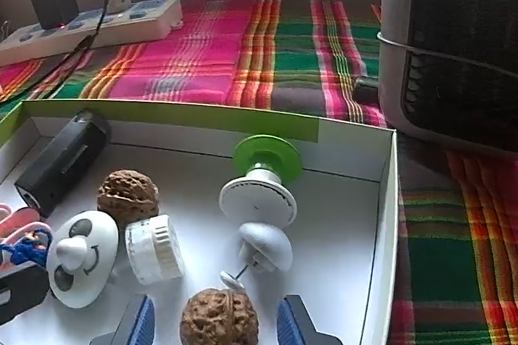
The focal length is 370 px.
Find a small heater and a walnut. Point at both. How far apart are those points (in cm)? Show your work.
Small heater: at (479, 12), depth ~ 11.9 cm
Walnut: at (219, 322), depth ~ 11.9 cm
Difference in the image plane ~ 18.2 cm
Depth difference = 11.9 - 11.9 = 0.0 cm
Straight-line distance = sqrt(difference in the image plane**2 + depth difference**2) = sqrt(18.2**2 + 0.0**2) = 18.2 cm
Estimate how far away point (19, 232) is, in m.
0.166
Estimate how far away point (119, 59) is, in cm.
32.8
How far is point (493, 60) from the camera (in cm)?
13.0
